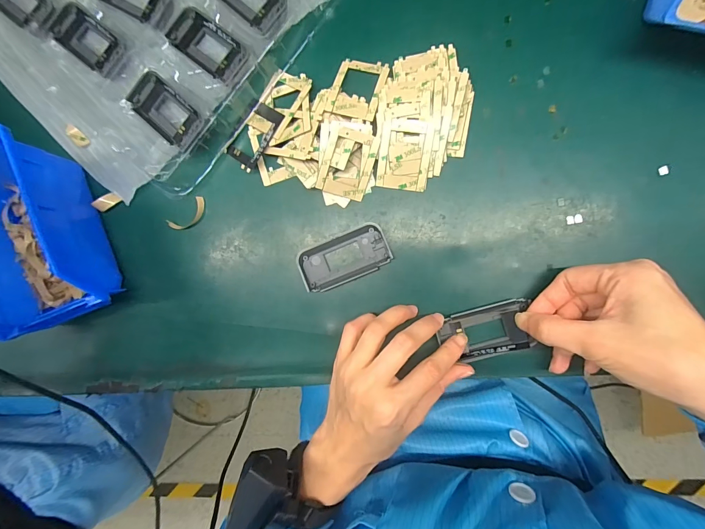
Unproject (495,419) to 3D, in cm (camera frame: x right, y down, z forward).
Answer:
(15.5, 16.8, 37.5)

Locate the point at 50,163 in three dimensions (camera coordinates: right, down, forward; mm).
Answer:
(-249, -84, 286)

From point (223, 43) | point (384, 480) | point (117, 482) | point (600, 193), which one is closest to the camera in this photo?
point (600, 193)

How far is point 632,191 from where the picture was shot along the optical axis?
0.861 feet

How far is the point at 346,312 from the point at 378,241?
66 millimetres

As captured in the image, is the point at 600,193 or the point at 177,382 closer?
the point at 600,193

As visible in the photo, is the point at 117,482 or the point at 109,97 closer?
the point at 109,97

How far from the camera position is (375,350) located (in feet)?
0.82

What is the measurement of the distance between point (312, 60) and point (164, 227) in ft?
0.64

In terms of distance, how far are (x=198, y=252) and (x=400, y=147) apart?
0.20 metres

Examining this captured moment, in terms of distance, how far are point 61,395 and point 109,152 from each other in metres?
0.23

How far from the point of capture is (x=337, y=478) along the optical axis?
0.27 metres

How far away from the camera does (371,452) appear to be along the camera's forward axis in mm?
257

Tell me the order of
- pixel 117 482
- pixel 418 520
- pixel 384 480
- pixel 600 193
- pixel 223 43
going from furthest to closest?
pixel 117 482
pixel 384 480
pixel 223 43
pixel 600 193
pixel 418 520

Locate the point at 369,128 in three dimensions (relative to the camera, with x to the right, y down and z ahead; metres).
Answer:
(0.013, -0.107, 0.273)

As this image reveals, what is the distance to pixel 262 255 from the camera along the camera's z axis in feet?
0.99

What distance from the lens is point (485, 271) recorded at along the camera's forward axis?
27.8 centimetres

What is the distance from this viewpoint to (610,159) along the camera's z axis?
26.6cm

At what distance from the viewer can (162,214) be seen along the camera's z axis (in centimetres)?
30.8

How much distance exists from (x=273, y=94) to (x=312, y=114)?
47 mm

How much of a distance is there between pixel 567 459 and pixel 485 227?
0.28m

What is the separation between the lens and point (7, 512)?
387 mm
